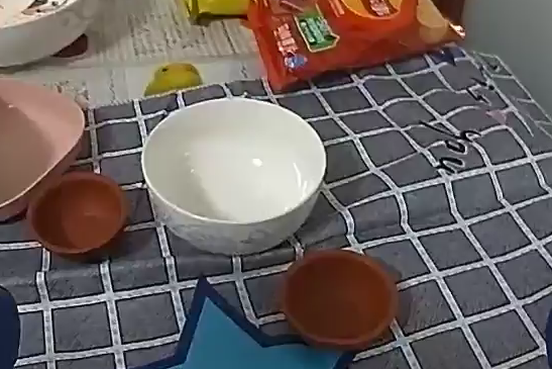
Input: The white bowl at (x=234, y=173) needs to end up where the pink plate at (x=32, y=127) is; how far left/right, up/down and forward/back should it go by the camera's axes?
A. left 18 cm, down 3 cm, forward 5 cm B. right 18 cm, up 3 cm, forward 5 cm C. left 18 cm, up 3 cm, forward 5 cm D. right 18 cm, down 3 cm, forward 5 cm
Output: C
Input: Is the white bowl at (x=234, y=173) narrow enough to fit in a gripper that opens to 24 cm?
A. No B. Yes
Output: B
